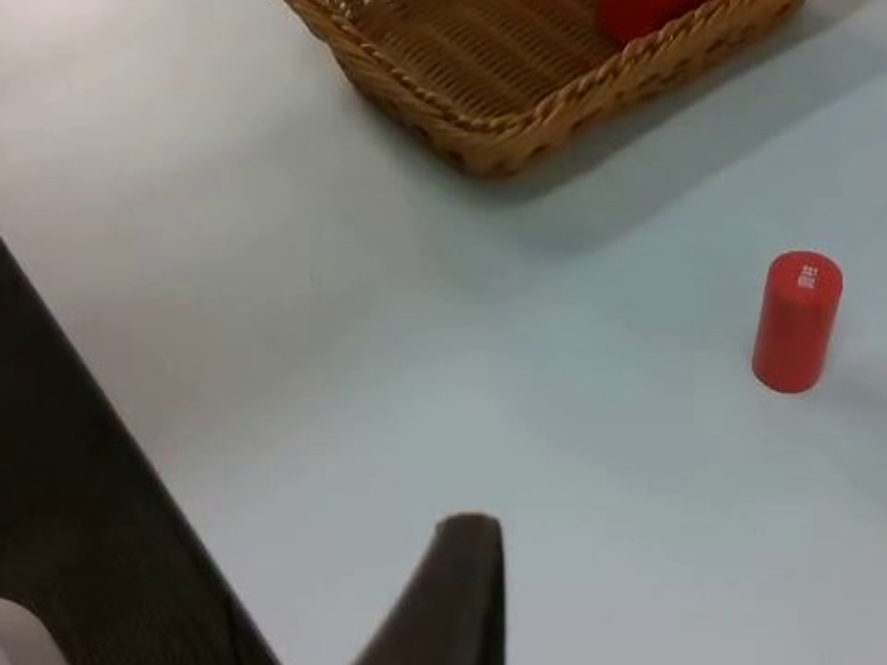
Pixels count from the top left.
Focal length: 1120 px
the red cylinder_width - 1.1 inches.
